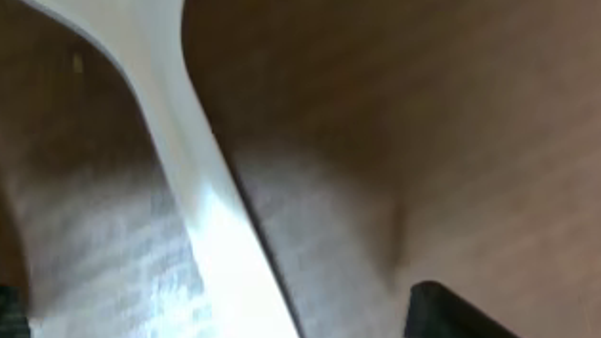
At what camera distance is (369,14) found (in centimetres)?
9.1

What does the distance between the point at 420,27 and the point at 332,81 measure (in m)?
0.015

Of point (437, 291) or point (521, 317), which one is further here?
point (521, 317)

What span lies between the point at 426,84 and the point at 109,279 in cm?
5.8

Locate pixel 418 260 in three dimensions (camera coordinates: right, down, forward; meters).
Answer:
(0.019, 0.015, 0.110)

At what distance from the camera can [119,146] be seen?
90 mm

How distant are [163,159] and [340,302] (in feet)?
0.132

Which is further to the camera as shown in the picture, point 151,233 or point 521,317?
point 521,317

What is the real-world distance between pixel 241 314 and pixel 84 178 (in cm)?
3.5

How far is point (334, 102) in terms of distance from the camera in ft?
0.312

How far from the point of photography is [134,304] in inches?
3.99

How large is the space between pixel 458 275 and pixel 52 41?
77mm

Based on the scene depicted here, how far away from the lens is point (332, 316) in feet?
0.364

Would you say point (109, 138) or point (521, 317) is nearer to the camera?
point (109, 138)

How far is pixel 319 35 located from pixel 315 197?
0.086 feet

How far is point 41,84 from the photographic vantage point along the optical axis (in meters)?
0.083

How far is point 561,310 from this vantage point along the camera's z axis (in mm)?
121

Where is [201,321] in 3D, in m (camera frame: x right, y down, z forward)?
(-0.017, 0.025, 0.105)

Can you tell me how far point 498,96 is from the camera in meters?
0.101

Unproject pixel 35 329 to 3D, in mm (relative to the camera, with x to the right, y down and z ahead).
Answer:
(-44, 26, 99)

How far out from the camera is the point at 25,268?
0.094m
